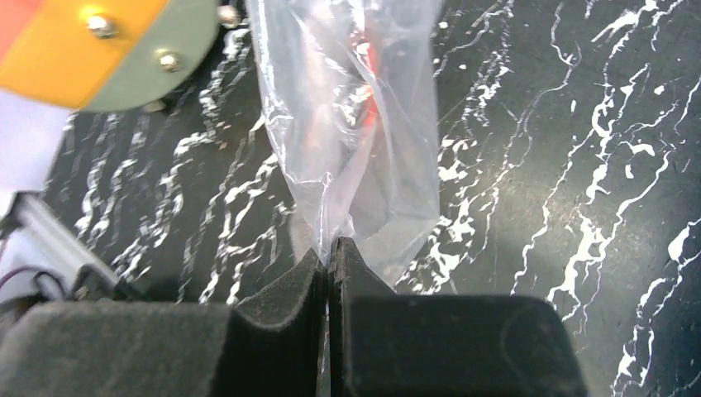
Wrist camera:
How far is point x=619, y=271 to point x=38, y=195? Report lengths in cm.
approximately 80 centimetres

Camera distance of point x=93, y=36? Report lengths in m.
approximately 0.34 metres

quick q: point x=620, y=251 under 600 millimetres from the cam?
yep

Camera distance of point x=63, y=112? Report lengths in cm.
approximately 57 centimetres

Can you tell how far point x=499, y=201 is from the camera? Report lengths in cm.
approximately 32 centimetres

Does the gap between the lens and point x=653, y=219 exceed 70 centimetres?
nope

